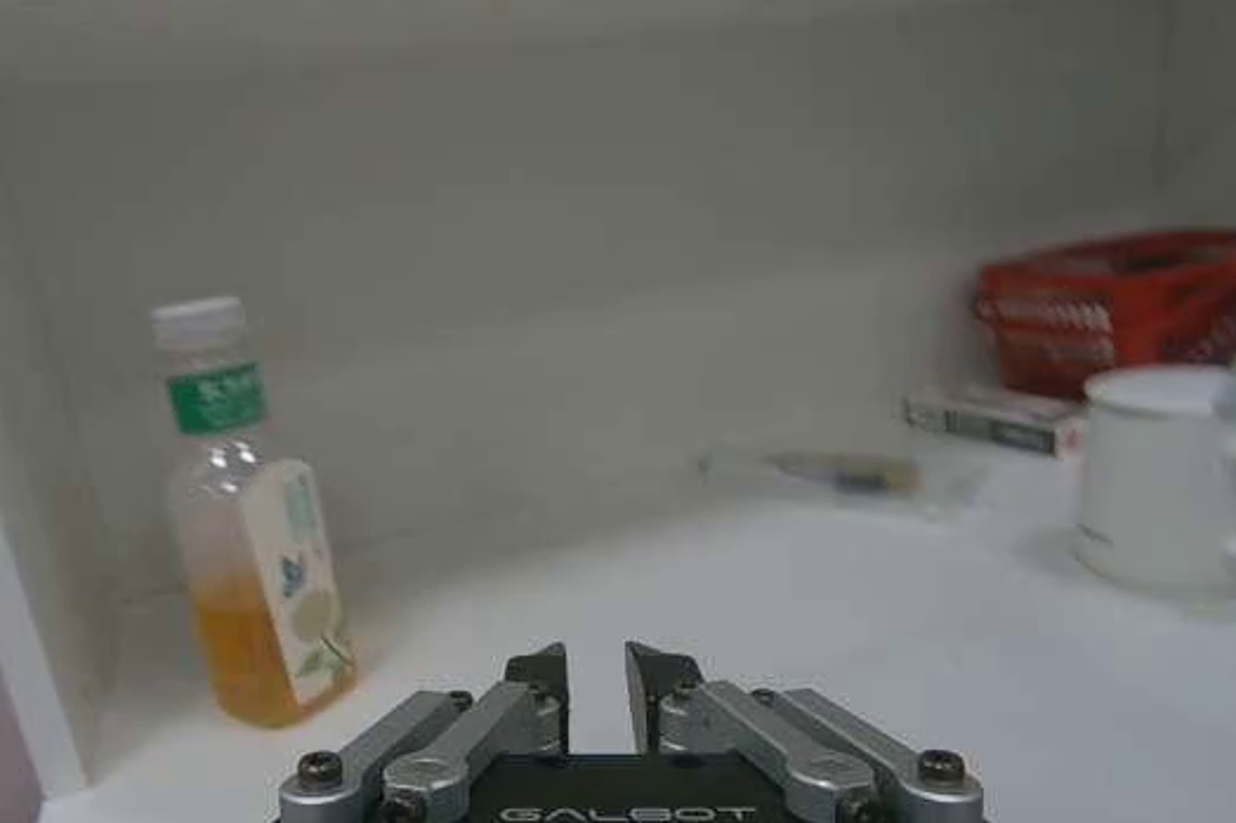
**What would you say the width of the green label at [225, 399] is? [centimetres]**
3.6 centimetres

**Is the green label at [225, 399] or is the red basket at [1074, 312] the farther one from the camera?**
The red basket

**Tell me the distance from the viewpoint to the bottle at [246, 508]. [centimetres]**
39.5 centimetres

